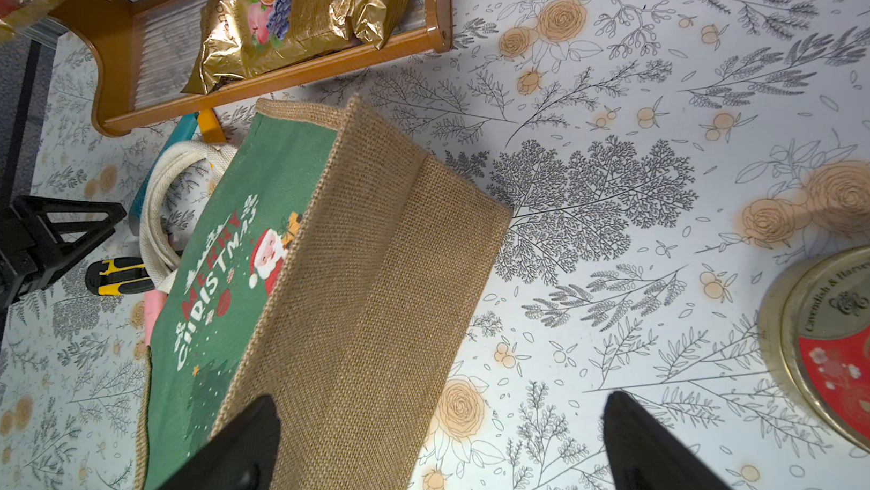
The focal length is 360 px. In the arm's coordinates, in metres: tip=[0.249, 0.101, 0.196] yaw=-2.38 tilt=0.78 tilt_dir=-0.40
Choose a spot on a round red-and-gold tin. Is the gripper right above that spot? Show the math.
Round red-and-gold tin: pixel (852, 322)
Spot straight below the gripper: (534, 342)
Error right in the picture ≈ 0.163 m
Error up in the picture ≈ 0.019 m
Picture right, in the arm's axes = (cos(yaw), sin(yaw)) = (cos(-2.38), sin(-2.38)) = (-0.724, -0.690)
Picture up, in the arm's axes = (-sin(yaw), cos(yaw)) = (0.690, -0.724)
Move = error right · picture right + error up · picture up = 0.163 · (-0.724, -0.690) + 0.019 · (0.690, -0.724) = (-0.105, -0.126) m
New position = tip + move = (0.249, 0.101) + (-0.105, -0.126) = (0.144, -0.025) m
Length of the move = √((-0.105)² + (-0.126)²) = 0.164 m
Lined up (within 0.02 m)? 0.164 ≥ 0.02, so no
